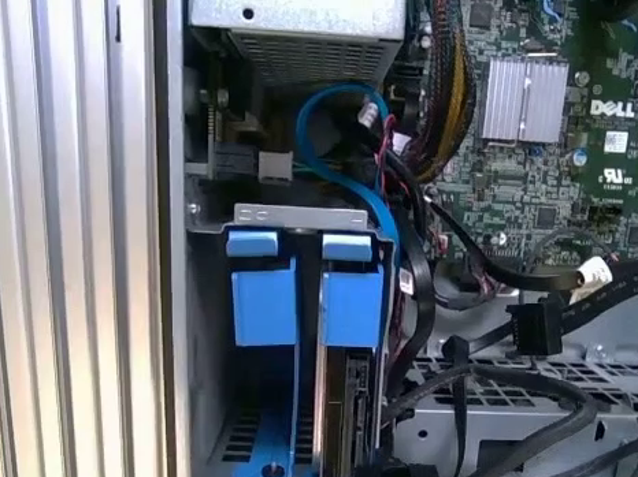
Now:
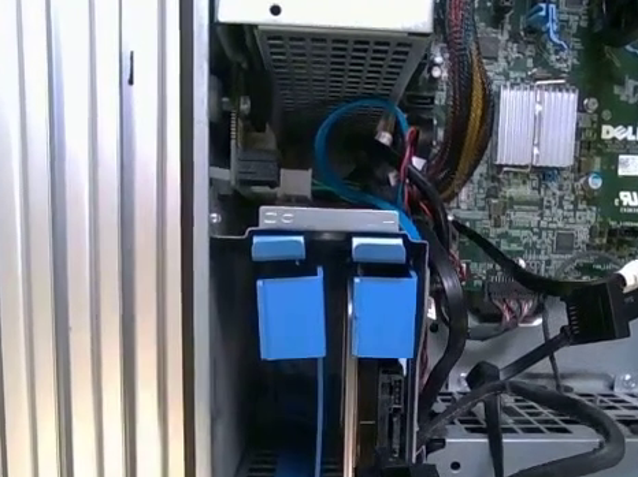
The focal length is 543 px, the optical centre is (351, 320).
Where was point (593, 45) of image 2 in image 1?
[589, 15]
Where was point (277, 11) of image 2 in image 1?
[249, 14]
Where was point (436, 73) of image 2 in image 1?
[425, 43]
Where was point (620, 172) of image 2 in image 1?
[607, 149]
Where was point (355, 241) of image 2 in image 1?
[325, 238]
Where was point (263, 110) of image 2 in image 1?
[242, 98]
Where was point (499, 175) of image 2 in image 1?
[484, 149]
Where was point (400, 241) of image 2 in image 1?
[368, 239]
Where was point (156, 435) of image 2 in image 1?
[149, 389]
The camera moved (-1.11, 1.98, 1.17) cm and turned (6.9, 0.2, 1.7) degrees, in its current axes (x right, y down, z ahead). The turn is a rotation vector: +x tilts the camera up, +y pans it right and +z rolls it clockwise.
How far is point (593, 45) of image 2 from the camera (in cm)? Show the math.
In image 1: (589, 15)
Lens distortion: small
Without the rotation = (589, 15) rotated by (-6.9, -0.2, -1.7) degrees = (565, 90)
Parallax in y = 90 - 45 = 45 px
Pixels from centre = 90 - 320 = -230 px
Depth = (focal length * move down - pixels from centre * move ahead) / parallax = (543 * 1.98 - (-230) * 1.17) / 45 = (1075.14 - (-269.1)) / 45 = 1344.24 / 45 = 29.9 cm
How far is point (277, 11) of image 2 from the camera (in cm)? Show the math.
In image 1: (249, 14)
Lens distortion: small
Without the rotation = (249, 14) rotated by (-6.9, -0.2, -1.7) degrees = (245, 98)
Parallax in y = 98 - 11 = 87 px
Pixels from centre = 98 - 320 = -222 px
Depth = (focal length * move down - pixels from centre * move ahead) / parallax = (543 * 1.98 - (-222) * 1.17) / 87 = (1075.14 - (-259.74)) / 87 = 1334.88 / 87 = 15.3 cm
